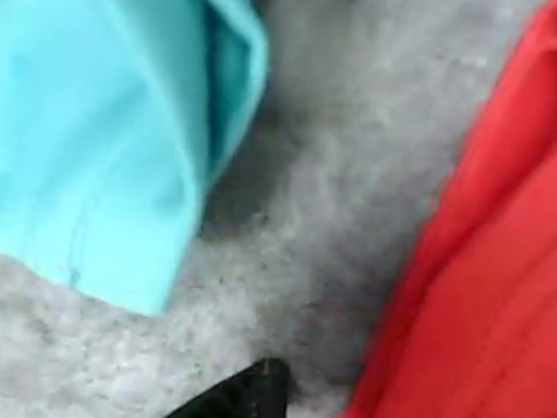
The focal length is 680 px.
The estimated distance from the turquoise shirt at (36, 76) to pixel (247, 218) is 1.4 inches.
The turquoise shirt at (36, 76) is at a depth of 3.4 inches.
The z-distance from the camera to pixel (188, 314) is 4.5 inches.
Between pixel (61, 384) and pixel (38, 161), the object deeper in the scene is pixel (61, 384).
